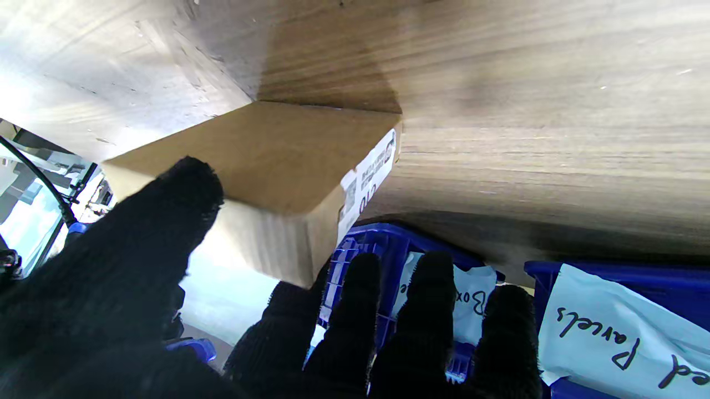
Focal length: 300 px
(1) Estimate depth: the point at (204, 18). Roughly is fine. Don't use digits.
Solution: sixteen centimetres
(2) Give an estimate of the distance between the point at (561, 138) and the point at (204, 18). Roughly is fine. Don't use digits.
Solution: nineteen centimetres
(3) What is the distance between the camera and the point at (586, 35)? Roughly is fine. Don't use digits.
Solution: ten centimetres
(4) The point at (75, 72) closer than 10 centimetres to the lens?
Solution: no
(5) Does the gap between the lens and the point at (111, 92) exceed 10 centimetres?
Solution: yes
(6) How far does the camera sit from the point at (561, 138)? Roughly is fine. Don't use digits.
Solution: fifteen centimetres
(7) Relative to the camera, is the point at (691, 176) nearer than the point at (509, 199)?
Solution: yes
